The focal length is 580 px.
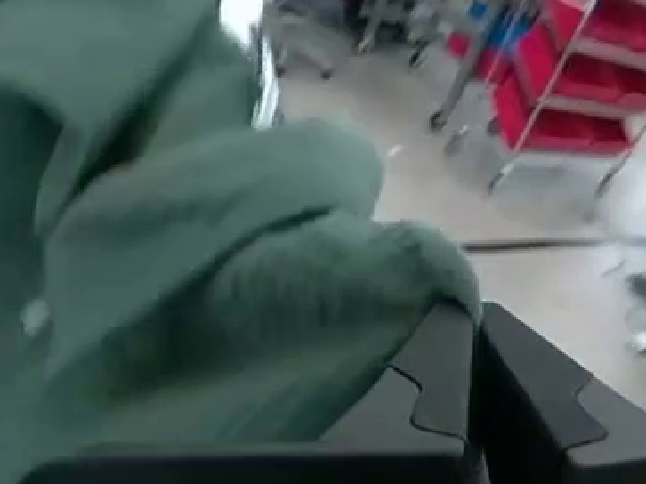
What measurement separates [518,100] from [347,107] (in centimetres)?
99.4

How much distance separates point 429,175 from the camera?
301.3cm

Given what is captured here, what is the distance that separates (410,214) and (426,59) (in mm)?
1868

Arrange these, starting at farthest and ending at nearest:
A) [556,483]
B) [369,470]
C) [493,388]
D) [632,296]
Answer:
1. [632,296]
2. [493,388]
3. [556,483]
4. [369,470]

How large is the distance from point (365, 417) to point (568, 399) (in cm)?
2.4

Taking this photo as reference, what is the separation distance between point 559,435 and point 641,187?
4.281 m

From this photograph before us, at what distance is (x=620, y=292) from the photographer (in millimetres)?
2701

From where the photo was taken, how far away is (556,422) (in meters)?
0.060

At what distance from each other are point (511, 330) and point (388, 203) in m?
2.633

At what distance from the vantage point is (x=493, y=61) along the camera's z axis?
305.3 centimetres

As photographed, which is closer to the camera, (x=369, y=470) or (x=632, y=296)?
(x=369, y=470)

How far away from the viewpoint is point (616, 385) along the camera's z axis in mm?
2165

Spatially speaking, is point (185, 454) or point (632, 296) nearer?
point (185, 454)

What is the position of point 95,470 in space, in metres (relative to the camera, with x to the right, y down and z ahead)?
(-0.013, 0.014, 0.037)

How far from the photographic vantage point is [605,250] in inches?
117.62

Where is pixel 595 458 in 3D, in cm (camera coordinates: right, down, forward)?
(2.6, 2.1, 5.2)

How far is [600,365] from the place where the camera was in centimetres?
223.3

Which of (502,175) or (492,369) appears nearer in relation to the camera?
(492,369)

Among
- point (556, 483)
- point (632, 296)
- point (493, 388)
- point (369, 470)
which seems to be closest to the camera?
point (369, 470)

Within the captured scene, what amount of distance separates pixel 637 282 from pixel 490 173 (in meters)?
1.008

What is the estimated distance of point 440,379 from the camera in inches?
2.79

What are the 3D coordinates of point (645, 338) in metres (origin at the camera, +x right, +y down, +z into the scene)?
(1.469, 0.448, 2.440)

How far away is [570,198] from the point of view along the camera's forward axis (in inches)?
129.54
